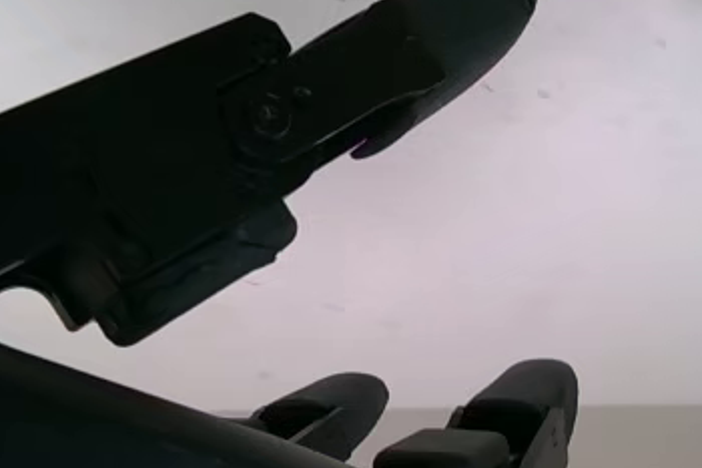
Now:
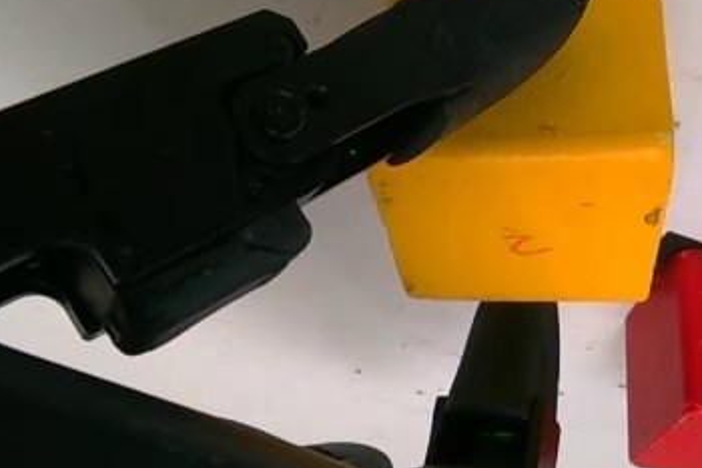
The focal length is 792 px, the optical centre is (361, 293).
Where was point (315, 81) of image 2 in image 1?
on the gripper
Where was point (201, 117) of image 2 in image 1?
on the gripper
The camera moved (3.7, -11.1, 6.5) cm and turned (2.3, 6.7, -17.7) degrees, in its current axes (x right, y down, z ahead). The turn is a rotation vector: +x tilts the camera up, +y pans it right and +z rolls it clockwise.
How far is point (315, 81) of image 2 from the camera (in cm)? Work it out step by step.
In image 1: it moves with the camera, so can't triangulate
Depth by eye ≈ 9.0 cm
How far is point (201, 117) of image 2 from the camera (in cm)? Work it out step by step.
In image 1: it moves with the camera, so can't triangulate
Depth by eye ≈ 8.5 cm
